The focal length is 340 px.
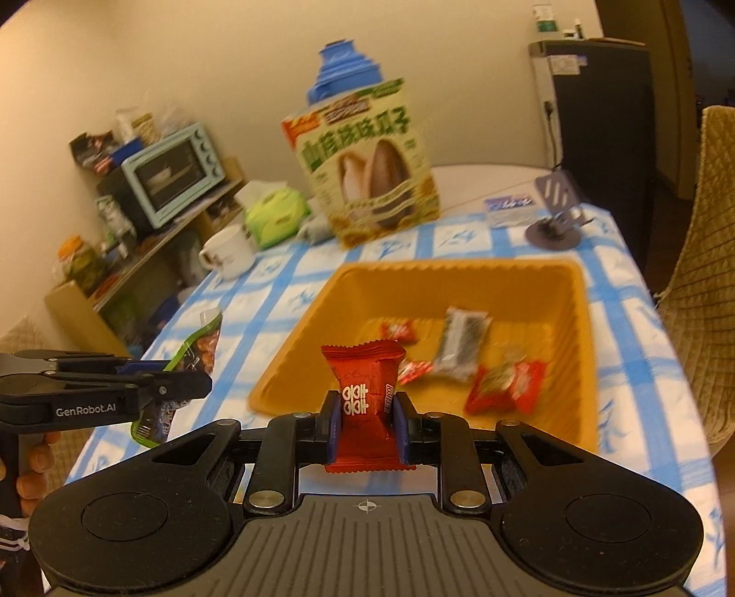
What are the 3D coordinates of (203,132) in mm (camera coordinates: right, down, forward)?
(-700, -791, 1188)

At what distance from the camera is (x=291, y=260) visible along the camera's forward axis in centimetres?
61.4

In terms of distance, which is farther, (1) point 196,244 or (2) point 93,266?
(1) point 196,244

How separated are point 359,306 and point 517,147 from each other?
0.983 meters

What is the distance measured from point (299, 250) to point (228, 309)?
6.92 inches

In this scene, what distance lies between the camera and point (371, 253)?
0.552 metres

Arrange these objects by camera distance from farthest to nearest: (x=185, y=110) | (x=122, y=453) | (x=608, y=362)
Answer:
(x=185, y=110) > (x=122, y=453) > (x=608, y=362)

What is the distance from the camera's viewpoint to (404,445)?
0.091 metres

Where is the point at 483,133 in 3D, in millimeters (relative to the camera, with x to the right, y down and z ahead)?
(397, -633, 1012)

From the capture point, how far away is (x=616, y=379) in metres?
0.252

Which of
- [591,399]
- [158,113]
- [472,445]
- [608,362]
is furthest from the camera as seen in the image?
[158,113]

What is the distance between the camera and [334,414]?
4.07 inches

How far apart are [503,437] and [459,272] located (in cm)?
28.5

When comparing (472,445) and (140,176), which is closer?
(472,445)

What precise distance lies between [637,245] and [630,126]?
35.8cm

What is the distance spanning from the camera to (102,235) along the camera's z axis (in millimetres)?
1059

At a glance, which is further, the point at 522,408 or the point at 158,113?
the point at 158,113

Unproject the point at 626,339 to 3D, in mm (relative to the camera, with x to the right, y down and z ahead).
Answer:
(264, 22, 276)

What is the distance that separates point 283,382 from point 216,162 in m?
1.348

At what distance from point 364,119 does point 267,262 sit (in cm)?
34.2

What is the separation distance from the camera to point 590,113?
601 millimetres

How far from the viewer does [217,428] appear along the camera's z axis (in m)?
0.083

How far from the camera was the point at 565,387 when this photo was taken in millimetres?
238
